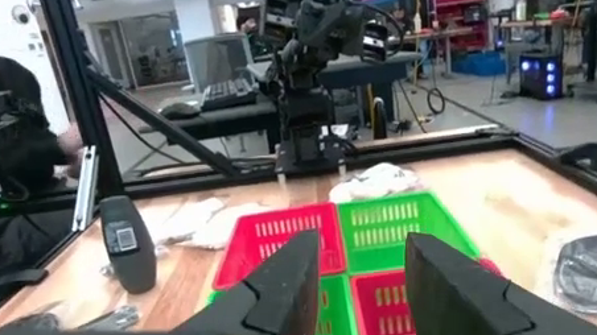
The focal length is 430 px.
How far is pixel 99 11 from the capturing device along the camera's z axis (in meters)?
3.72

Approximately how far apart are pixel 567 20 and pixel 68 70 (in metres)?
4.75

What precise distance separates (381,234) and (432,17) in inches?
170.42

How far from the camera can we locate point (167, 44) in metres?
3.94

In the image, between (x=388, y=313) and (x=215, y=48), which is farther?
(x=215, y=48)

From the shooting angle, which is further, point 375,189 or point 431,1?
point 431,1

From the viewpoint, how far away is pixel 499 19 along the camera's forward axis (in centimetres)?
438.7

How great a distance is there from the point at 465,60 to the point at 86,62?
178.69 inches

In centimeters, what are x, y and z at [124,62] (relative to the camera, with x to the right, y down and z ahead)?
(-153.5, -93.1, 387.5)

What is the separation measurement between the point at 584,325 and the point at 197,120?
3.698 ft

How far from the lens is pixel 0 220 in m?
0.80

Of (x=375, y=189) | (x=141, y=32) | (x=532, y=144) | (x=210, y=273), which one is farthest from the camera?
(x=141, y=32)

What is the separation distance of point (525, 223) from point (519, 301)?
1.579 feet

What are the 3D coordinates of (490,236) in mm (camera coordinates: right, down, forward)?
(219, 79, 472)

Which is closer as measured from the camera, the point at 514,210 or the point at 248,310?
the point at 248,310

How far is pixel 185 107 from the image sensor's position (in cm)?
118.1

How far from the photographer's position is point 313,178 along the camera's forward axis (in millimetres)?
748

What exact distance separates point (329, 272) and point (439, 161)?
459 mm

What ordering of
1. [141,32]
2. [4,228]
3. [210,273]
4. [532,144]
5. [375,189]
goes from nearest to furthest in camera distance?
[210,273] < [375,189] < [532,144] < [4,228] < [141,32]

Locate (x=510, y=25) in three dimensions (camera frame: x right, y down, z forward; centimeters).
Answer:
(215.0, -143.8, 420.2)

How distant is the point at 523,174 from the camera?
62.5cm

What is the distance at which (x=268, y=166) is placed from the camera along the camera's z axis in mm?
795

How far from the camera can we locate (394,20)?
60.0cm
